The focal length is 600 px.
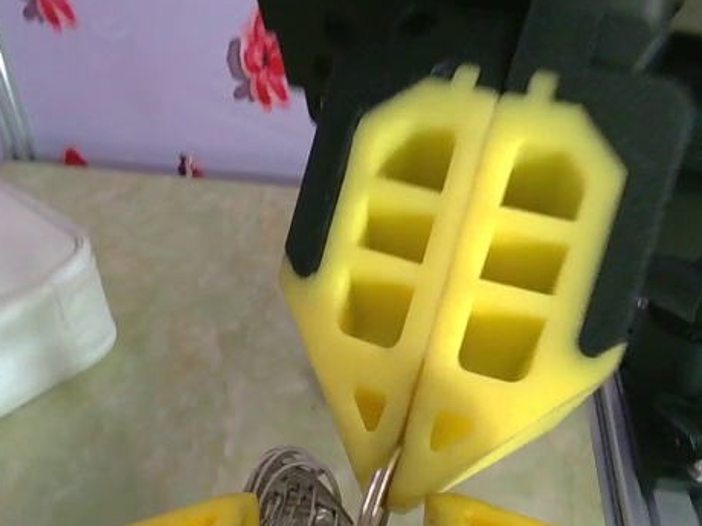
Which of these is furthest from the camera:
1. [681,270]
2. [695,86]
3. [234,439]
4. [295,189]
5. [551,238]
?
[295,189]

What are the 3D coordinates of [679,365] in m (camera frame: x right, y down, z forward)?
(0.224, 0.070, 0.409)

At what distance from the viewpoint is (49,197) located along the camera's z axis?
27.85 inches

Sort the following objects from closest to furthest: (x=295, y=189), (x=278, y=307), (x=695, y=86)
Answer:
1. (x=695, y=86)
2. (x=278, y=307)
3. (x=295, y=189)

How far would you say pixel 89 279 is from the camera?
44.6 cm

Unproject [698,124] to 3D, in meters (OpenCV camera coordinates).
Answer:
(0.064, -0.025, 0.113)

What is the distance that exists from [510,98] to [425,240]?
0.078ft

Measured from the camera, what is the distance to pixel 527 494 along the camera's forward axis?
37.7cm

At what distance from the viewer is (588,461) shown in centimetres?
40.1

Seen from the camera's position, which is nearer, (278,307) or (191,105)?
(278,307)

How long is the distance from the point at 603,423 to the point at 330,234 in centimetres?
40.5

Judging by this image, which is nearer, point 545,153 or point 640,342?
point 545,153

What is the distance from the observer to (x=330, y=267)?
0.090 meters

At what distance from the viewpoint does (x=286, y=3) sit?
0.115 metres

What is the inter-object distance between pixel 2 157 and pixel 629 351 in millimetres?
806

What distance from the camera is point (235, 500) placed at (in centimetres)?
8.3

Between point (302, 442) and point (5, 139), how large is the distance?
667mm

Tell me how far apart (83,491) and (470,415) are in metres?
0.366

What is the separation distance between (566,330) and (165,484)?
35.8 centimetres

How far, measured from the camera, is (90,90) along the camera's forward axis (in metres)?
0.780

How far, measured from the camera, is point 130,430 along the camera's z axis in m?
0.414

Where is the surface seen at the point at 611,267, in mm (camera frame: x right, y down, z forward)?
(35, 1, 83)
